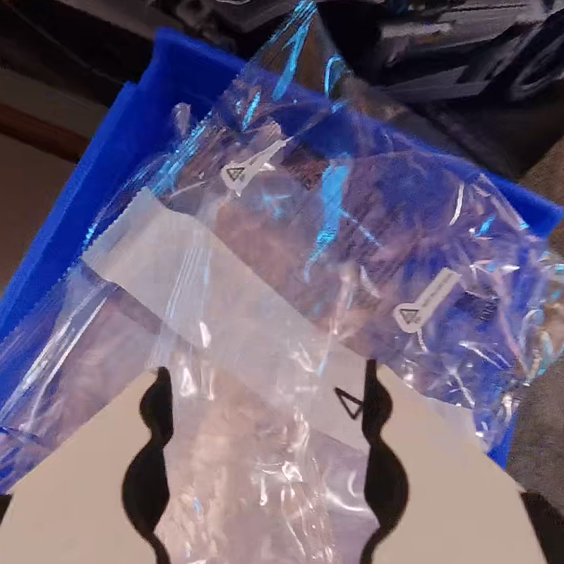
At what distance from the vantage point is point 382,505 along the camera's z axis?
0.275ft

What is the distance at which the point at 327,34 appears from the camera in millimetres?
285

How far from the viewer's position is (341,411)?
116 mm

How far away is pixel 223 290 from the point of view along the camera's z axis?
234 millimetres

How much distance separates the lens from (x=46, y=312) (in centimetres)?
22.4

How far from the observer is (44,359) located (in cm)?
21.5
